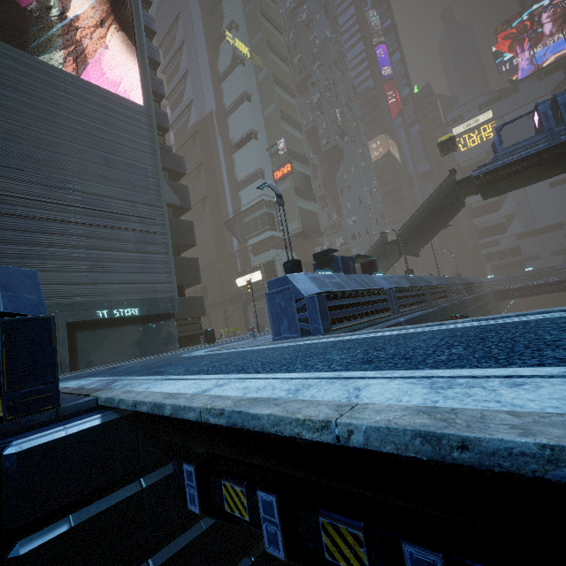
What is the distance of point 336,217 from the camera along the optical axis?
57.9m

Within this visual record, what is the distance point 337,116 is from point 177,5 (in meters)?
35.9

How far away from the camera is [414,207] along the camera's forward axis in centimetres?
7925

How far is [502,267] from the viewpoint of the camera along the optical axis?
7281 centimetres

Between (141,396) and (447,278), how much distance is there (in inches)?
1074

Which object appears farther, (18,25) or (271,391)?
(18,25)

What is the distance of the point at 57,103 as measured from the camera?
14.1 m

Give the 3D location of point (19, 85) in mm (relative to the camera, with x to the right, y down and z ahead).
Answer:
(-12199, -9134, 13078)

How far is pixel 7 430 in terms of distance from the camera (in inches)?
124

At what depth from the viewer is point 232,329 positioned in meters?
18.4

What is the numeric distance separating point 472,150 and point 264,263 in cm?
7390

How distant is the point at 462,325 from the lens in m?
4.59

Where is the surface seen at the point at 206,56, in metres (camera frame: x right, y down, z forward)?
(-12.55, -37.22, 46.44)

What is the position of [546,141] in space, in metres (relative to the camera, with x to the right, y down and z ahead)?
(18.04, -9.64, 19.34)

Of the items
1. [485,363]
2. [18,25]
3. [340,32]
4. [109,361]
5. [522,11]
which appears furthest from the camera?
[522,11]

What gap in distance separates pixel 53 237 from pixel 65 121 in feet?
20.4

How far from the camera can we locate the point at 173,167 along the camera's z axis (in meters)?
22.0

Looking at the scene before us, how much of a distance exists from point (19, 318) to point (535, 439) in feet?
15.5

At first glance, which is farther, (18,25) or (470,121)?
(470,121)

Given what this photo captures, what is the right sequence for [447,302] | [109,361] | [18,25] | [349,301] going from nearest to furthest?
[349,301]
[109,361]
[447,302]
[18,25]

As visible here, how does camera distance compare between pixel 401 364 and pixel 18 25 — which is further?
pixel 18 25

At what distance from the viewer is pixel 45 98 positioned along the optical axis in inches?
542

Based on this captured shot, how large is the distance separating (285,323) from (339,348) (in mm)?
4689
